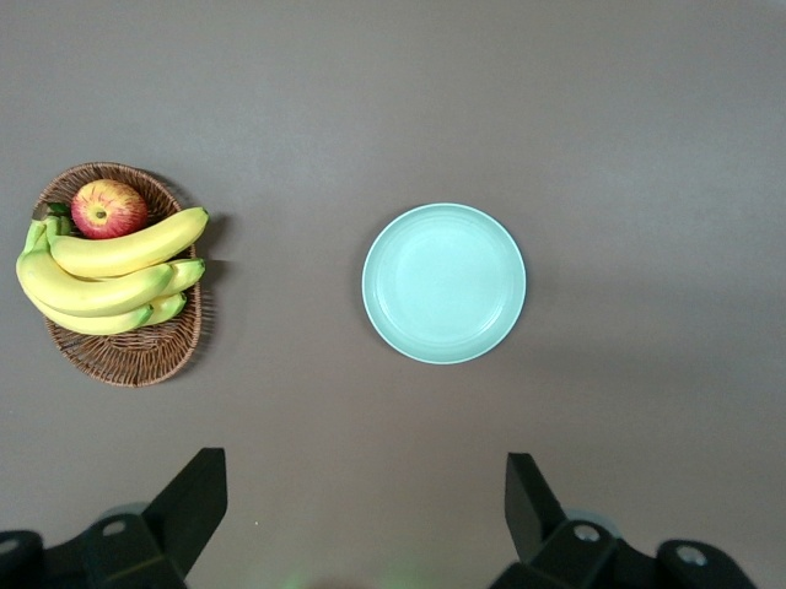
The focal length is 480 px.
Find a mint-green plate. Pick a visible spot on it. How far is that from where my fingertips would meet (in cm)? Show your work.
Where the fingertips would meet: pixel (367, 479), depth ≈ 16.4 cm
Mint-green plate: pixel (443, 270), depth ≈ 59.6 cm
Ahead = object depth - fingertip depth = 59.6 - 16.4 = 43.2 cm
Right of the fingertips ≈ 6.9 cm
Down from the fingertips ≈ -9.9 cm
Straight-line distance = √(ahead² + right² + down²) = √(43.2² + 6.9² + (-9.9)²) = 44.9 cm
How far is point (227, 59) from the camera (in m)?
0.561
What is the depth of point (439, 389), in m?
0.629
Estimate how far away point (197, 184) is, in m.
0.589
